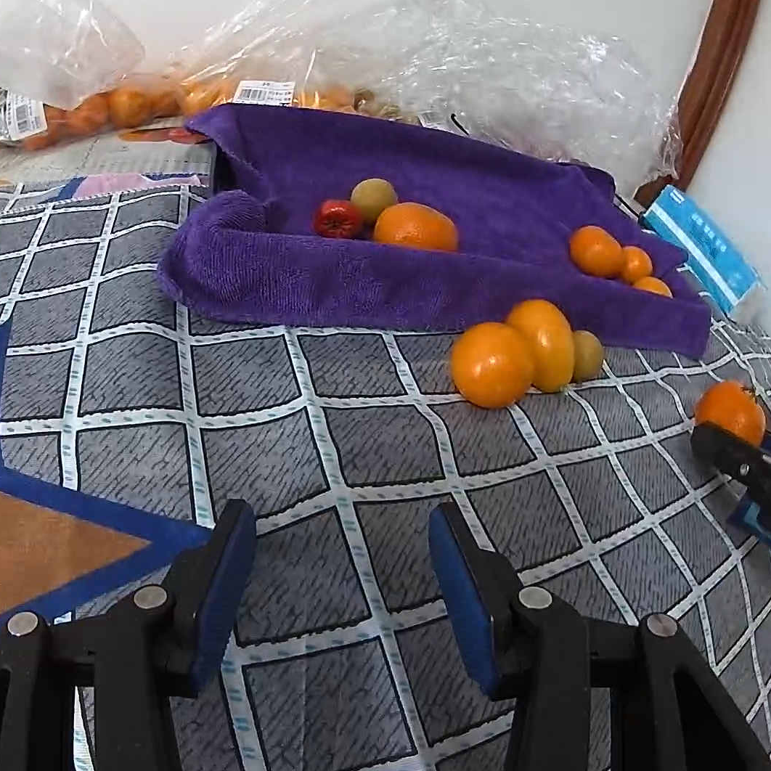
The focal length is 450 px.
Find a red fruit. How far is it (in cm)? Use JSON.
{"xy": [340, 221], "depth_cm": 20.5}
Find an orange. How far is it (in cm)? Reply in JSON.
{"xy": [488, 358], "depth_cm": 15.6}
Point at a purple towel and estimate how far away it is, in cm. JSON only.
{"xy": [247, 260], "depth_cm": 15.0}
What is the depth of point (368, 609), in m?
0.108
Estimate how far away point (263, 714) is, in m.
0.085
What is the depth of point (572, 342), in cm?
17.6
